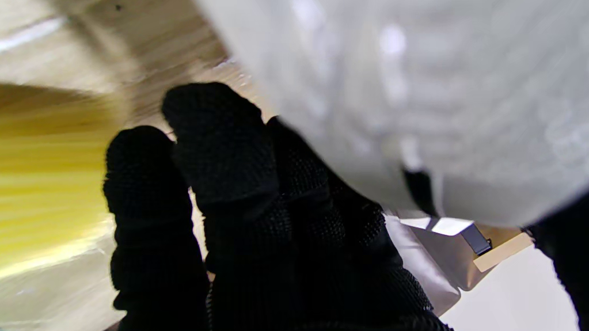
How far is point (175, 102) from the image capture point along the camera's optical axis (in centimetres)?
7.0

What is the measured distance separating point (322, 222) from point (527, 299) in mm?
469

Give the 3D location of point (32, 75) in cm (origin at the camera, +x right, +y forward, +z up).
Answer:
(-6.4, 8.0, 2.2)

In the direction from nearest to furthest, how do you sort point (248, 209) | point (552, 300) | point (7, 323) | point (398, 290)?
1. point (248, 209)
2. point (398, 290)
3. point (7, 323)
4. point (552, 300)

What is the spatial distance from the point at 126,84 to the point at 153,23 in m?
0.02

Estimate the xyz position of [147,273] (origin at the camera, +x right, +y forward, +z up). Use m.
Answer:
(-0.039, 0.088, -0.029)

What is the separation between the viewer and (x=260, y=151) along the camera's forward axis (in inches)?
2.71

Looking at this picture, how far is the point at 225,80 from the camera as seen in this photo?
11.8cm

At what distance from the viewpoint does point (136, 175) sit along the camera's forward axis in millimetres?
85

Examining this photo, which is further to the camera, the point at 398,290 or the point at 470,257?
the point at 470,257

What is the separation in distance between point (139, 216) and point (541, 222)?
97 mm

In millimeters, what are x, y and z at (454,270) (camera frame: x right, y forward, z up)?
(223, 424, -147)

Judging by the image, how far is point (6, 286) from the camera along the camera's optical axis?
16.1cm

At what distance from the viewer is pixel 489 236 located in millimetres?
278

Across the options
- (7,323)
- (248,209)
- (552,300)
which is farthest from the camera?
(552,300)

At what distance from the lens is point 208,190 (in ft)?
0.23

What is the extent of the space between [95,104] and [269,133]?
6.1 centimetres

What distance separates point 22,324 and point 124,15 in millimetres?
244

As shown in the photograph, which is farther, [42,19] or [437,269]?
[437,269]

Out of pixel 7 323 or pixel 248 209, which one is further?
pixel 7 323

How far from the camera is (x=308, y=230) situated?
87mm

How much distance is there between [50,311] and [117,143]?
0.708 ft

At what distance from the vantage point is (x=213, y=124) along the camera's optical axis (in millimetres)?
66
